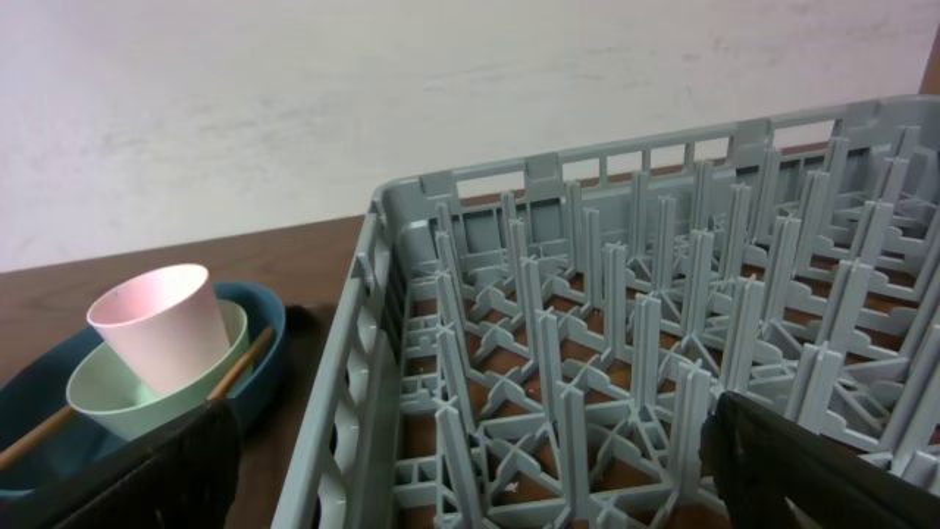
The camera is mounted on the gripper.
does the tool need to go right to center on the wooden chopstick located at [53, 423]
no

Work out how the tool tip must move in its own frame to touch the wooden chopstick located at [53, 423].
left: 26.9 cm, down: 15.2 cm, forward: 16.2 cm

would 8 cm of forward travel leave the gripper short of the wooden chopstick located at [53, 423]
yes

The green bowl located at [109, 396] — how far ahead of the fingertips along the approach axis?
roughly 19.6 cm

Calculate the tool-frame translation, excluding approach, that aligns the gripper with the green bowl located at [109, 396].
left: 25.8 cm, down: 15.8 cm

